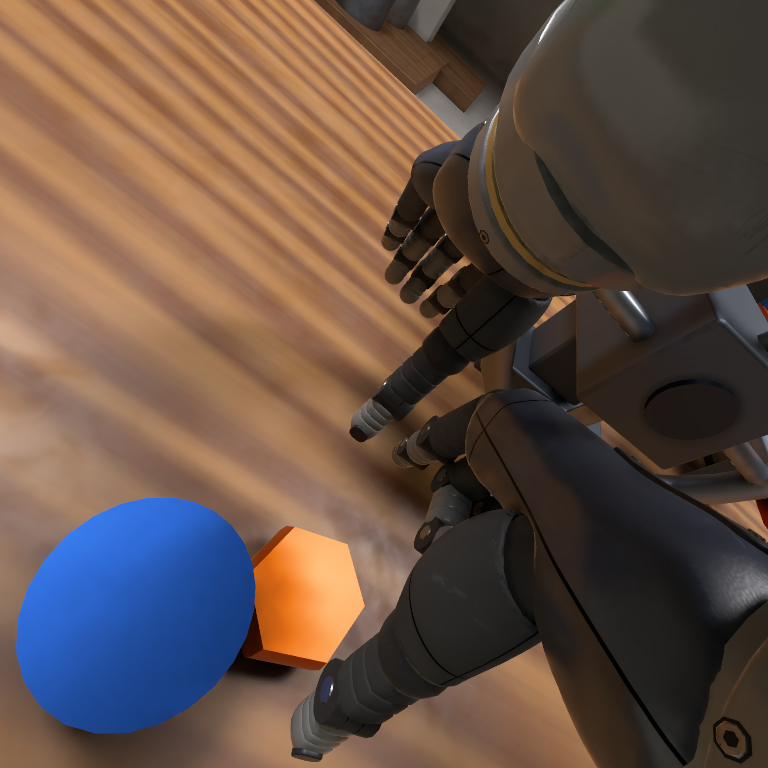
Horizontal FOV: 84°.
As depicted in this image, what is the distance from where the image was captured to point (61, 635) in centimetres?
13.9

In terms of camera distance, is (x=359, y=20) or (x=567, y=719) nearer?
(x=567, y=719)

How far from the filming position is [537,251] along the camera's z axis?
10.4 cm

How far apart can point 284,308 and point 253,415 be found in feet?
0.328

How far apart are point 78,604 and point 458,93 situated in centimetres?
448.3

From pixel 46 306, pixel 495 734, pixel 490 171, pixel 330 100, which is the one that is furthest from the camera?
pixel 330 100

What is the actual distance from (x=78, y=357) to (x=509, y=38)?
6.370m

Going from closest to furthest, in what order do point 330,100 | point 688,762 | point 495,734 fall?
point 688,762
point 495,734
point 330,100

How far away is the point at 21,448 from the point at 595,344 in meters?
0.366

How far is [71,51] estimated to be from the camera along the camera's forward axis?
345 mm

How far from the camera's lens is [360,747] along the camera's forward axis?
8.59 inches

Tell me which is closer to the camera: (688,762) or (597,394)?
(688,762)

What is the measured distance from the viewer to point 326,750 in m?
0.134

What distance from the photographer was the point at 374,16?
2.997 m

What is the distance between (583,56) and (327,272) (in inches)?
13.13

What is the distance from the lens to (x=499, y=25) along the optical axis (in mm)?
4889

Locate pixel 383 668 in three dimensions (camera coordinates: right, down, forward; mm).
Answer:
(0, 74, 111)

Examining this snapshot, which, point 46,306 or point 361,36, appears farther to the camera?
point 361,36

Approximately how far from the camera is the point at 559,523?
83 mm

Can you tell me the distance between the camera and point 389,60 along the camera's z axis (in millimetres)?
2982

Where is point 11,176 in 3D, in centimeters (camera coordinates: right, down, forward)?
(-23.1, -12.9, 26.5)

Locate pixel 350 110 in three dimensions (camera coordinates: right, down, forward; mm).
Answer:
(-45, -369, 576)

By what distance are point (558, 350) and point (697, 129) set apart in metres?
0.366
